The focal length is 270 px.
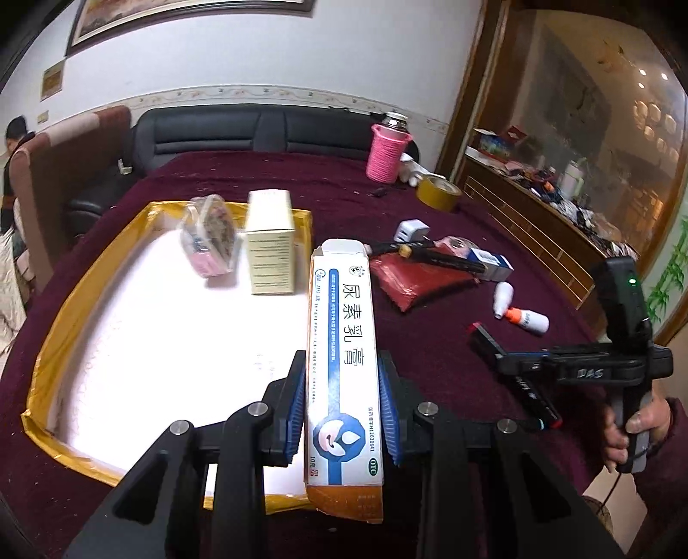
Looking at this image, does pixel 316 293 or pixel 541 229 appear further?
pixel 541 229

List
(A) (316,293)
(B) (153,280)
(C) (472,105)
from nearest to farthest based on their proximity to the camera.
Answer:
1. (A) (316,293)
2. (B) (153,280)
3. (C) (472,105)

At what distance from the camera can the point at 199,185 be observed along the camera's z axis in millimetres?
431

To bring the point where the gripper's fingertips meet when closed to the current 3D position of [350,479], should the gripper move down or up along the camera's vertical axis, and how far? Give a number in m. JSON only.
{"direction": "down", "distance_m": 0.032}

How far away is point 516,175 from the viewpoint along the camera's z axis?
1084 millimetres

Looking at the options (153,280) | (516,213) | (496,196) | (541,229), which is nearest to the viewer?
(153,280)

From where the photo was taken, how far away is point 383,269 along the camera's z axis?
11.97 inches

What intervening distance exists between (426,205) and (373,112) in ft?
4.644

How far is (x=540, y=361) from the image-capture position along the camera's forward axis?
0.186m

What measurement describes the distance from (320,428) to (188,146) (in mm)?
1628

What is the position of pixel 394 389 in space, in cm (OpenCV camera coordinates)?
(1.8, 3.6, 8.9)

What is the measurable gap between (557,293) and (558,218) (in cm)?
66.2

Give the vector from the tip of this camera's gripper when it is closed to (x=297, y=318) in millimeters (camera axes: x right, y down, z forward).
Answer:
(-42, -8, 111)

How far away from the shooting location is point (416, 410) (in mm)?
77

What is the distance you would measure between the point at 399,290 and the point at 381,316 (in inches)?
1.44

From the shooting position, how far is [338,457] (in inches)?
3.18

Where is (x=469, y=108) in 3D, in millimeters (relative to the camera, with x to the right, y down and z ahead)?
(853, -1223, 1330)

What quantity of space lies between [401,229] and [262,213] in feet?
0.731

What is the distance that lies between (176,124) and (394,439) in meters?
1.712

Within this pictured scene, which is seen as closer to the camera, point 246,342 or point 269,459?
point 269,459

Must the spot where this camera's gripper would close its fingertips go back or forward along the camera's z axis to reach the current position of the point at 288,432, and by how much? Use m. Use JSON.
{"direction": "back", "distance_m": 0.058}

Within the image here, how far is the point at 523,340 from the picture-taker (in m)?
0.292

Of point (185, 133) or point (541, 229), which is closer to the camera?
point (541, 229)

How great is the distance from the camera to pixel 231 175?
494 millimetres

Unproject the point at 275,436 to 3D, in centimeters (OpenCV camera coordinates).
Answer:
(-2.0, 4.4, 6.9)

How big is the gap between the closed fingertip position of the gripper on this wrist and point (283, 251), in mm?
120

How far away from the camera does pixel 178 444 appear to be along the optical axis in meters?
0.056
